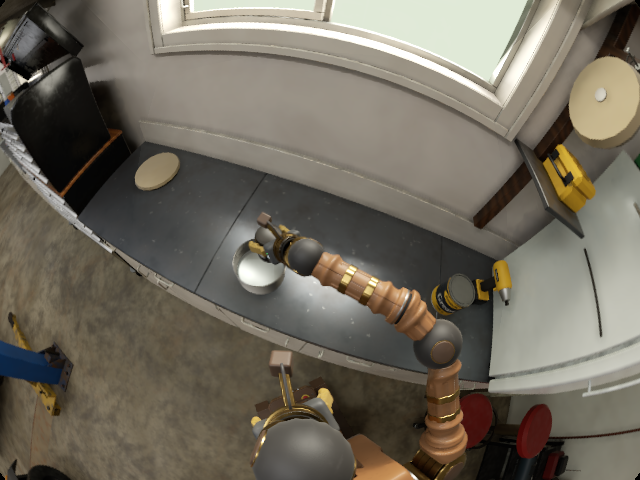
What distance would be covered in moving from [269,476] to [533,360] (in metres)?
0.820

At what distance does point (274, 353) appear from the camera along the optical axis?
23.7 centimetres

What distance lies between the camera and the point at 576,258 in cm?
41.7

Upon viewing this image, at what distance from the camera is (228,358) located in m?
1.378

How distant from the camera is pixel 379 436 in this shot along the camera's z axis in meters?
1.214

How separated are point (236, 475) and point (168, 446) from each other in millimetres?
504

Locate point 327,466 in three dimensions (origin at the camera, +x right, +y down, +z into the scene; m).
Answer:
(0.004, 0.134, 0.095)

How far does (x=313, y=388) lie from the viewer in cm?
125.7

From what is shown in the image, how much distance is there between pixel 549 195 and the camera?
1.251 feet

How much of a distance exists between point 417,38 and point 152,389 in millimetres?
3210

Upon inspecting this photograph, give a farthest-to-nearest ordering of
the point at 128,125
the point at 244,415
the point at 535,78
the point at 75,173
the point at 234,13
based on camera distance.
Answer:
the point at 244,415, the point at 128,125, the point at 75,173, the point at 234,13, the point at 535,78

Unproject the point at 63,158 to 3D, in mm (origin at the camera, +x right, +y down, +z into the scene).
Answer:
(-1175, -373, 584)

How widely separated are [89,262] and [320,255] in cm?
238.8

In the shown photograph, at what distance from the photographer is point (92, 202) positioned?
790mm

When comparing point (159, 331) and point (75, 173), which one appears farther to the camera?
point (159, 331)

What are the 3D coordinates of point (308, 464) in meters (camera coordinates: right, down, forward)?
(-0.007, 0.130, 0.094)

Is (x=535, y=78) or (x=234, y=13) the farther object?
(x=234, y=13)

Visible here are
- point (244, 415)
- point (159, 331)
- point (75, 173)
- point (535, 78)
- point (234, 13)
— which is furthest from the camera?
point (159, 331)

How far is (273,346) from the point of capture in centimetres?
147.2

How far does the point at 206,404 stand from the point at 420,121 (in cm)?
187.2

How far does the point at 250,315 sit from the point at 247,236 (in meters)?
0.286

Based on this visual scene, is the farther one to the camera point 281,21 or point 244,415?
point 244,415

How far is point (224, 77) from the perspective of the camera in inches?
26.12
